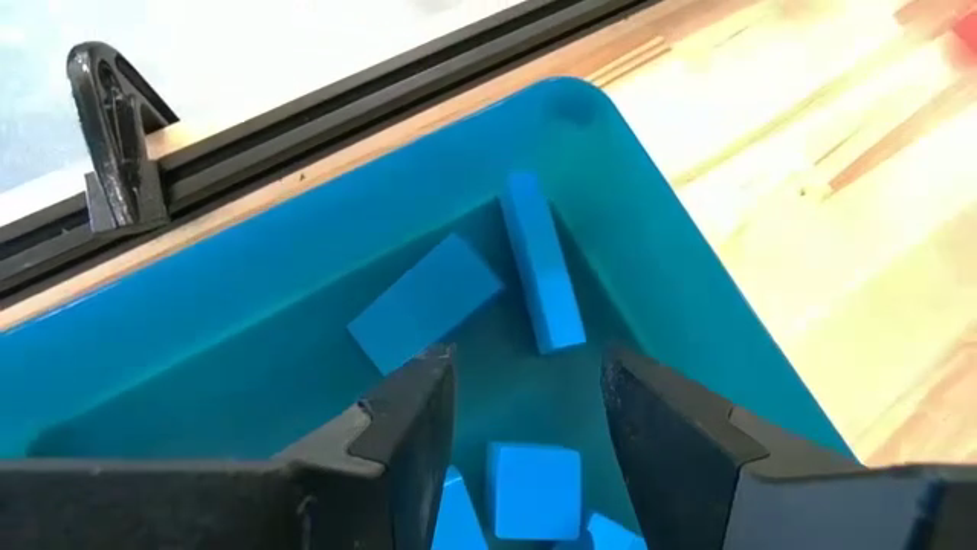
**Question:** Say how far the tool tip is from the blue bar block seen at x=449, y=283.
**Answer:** 9.7 centimetres

